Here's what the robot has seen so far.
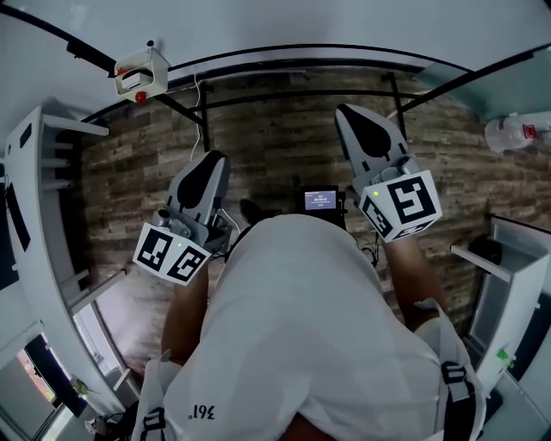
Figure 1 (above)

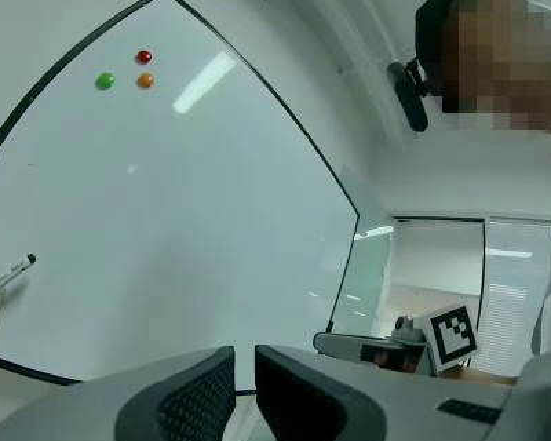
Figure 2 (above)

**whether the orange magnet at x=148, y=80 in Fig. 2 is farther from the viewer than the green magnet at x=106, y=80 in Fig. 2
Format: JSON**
{"value": true}

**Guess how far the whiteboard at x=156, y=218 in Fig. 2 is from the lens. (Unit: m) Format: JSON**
{"value_m": 0.362}

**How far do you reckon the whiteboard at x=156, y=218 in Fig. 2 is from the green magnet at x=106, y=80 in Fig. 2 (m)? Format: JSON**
{"value_m": 0.289}

